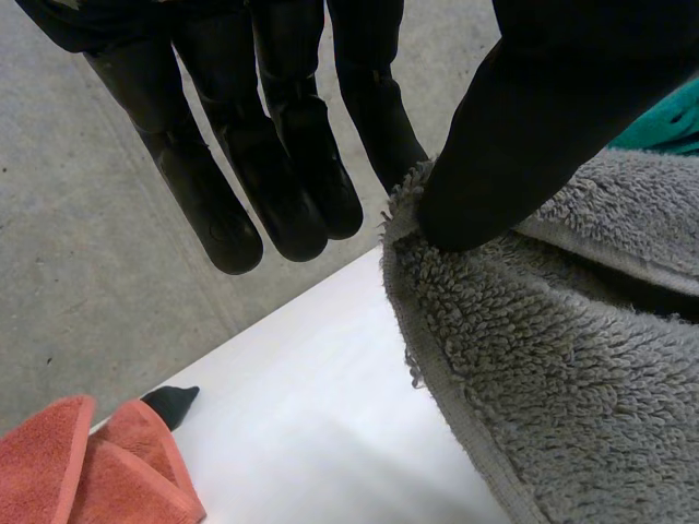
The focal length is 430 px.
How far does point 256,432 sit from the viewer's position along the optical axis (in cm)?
35.3

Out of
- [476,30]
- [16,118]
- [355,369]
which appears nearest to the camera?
[355,369]

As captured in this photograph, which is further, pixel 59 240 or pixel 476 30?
pixel 476 30

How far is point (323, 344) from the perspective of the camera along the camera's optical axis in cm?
46.0

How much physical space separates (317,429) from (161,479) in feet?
0.368

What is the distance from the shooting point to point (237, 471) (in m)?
0.316

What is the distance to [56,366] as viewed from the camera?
520 millimetres

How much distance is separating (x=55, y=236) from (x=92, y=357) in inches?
6.19

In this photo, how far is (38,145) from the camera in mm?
506

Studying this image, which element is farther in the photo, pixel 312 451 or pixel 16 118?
pixel 16 118

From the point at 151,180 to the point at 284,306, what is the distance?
258mm

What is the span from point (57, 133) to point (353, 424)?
0.496 m

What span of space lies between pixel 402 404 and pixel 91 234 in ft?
1.483

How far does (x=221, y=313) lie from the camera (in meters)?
0.623

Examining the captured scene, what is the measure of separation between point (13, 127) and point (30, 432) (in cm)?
37.6

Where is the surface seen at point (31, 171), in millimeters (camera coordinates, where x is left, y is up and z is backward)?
(378, 111, -503)

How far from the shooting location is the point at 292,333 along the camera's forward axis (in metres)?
0.535

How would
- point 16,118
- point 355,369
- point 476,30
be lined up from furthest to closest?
1. point 476,30
2. point 16,118
3. point 355,369

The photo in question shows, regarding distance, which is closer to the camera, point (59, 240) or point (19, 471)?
point (19, 471)

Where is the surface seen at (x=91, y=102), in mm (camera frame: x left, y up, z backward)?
(325, 205, -532)

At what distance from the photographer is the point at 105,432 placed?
1.141 ft

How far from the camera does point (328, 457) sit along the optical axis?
0.286 meters

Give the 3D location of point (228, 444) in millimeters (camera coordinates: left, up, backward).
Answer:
(101, -149, -354)
